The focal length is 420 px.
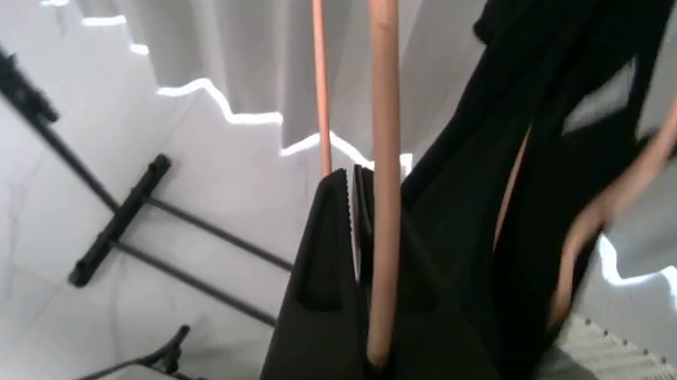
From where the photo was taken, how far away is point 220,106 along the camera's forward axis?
4.163 ft

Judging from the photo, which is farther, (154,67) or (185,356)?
(154,67)

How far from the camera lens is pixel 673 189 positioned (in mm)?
1090

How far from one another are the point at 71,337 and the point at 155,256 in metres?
0.266

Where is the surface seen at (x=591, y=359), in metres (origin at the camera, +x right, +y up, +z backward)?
(0.447, -0.302, -0.759)

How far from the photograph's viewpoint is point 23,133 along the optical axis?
1142 mm

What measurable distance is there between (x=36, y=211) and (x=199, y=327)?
544 millimetres

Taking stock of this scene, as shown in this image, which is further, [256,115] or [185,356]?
[256,115]

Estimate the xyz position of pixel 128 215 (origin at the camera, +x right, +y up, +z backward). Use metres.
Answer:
(-0.554, -0.066, -1.067)

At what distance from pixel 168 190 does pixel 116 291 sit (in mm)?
294

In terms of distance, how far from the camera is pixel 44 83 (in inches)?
47.75

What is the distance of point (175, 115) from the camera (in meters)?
1.236

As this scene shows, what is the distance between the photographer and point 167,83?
1277 mm

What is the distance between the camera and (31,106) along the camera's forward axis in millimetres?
639

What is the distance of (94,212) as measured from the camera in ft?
3.561

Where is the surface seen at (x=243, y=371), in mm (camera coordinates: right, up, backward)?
(-229, -435, -986)

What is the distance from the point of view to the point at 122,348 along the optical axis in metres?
0.968

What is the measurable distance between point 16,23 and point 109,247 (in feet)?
2.791

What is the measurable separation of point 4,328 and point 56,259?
0.627ft

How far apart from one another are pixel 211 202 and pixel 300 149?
0.302 meters
